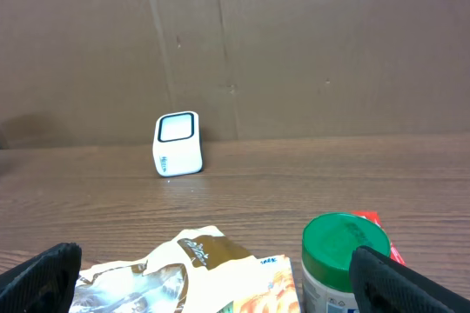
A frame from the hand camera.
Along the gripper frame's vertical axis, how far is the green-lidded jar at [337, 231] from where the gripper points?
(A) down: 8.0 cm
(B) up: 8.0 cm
A
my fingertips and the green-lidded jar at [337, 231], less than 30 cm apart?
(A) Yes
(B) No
A
